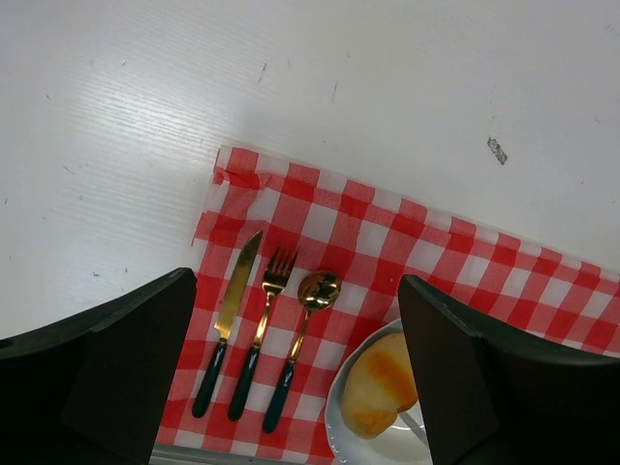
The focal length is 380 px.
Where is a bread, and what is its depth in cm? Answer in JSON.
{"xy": [380, 389], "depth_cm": 31.2}
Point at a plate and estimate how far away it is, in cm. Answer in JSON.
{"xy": [397, 445], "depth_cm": 40.5}
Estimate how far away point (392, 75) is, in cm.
34.2
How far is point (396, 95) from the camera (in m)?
0.346
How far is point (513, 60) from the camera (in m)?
0.359
